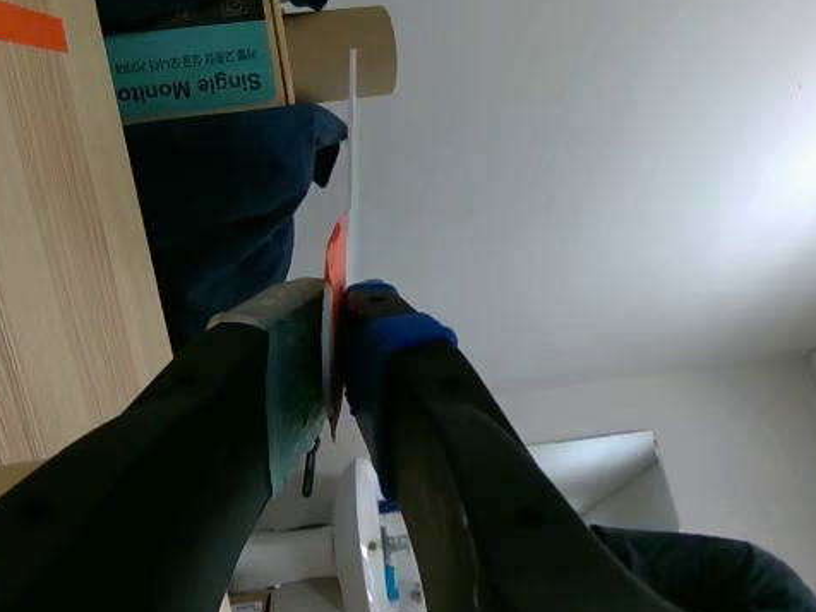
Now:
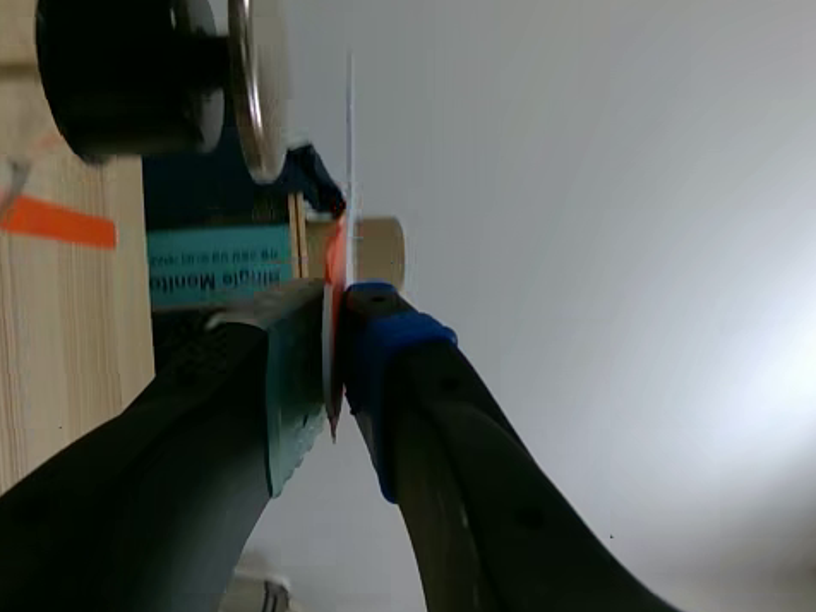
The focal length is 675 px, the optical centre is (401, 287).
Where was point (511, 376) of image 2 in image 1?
[514, 183]
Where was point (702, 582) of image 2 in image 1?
[697, 372]
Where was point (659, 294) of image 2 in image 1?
[670, 87]
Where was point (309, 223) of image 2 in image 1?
[287, 16]
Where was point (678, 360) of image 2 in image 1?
[686, 159]
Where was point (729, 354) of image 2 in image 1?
[740, 149]
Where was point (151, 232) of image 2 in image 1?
[110, 35]
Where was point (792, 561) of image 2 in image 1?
[784, 349]
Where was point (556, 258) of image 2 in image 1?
[561, 52]
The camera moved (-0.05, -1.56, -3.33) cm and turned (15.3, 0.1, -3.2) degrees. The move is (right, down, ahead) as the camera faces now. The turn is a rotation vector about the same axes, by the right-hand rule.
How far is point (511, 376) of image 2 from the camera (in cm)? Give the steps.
Same point in image 1: (514, 183)
Lens distortion: small
Corrected for the turn = (514, 183) rotated by (-15.3, -0.1, 3.2) degrees = (513, 371)
Disparity in y = 371 − 376 = -5 px, too small to triangulate
Depth ≈ 147.8 cm
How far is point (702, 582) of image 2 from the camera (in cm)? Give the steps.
Same point in image 1: (697, 372)
Lens distortion: small
Corrected for the turn = (697, 372) rotated by (-15.3, -0.1, 3.2) degrees = (708, 584)
Disparity in x = 708 − 702 = 6 px, too small to triangulate
Depth ≈ 237.8 cm
